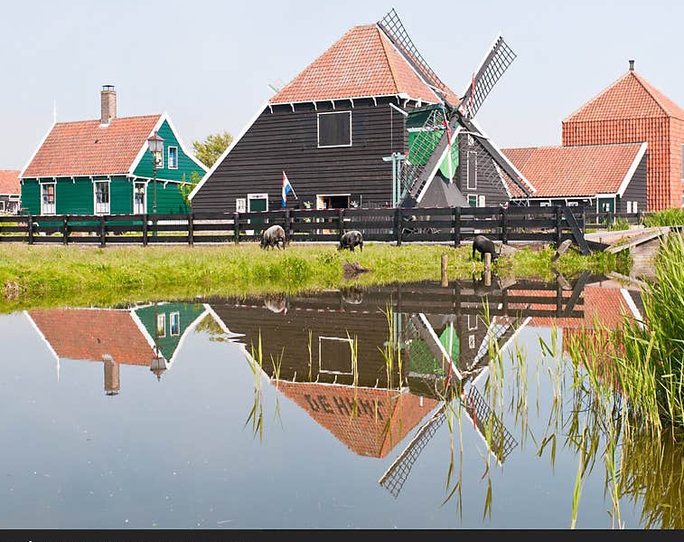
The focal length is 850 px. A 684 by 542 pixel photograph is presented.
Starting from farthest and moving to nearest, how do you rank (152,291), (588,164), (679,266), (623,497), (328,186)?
(588,164), (328,186), (152,291), (679,266), (623,497)

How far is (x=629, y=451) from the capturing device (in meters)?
5.39

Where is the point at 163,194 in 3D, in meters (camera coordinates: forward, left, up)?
(46.64, 9.74, 4.13)

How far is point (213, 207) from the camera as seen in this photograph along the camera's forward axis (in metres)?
34.2

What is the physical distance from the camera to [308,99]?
3205 centimetres

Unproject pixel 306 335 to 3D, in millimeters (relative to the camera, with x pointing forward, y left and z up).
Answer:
(10445, 431, -786)

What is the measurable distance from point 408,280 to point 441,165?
1377 centimetres

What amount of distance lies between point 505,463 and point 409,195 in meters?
25.3

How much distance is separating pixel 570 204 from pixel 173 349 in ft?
130

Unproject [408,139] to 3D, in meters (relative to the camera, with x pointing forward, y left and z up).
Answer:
(30.80, -2.42, 4.74)

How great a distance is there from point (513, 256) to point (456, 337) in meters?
13.4

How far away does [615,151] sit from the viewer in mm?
45816

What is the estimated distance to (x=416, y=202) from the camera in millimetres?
30278

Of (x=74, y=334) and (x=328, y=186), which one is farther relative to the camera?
(x=328, y=186)

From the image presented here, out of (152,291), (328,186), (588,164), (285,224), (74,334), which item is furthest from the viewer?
(588,164)

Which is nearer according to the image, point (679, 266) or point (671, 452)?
point (671, 452)

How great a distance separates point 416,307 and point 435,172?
18.4 m

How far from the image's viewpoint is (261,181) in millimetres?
33200

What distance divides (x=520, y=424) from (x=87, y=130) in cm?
4439

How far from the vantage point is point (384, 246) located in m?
25.1

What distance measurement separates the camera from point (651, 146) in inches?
1874

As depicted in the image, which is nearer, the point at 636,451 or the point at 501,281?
the point at 636,451

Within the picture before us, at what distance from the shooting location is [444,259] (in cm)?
1871
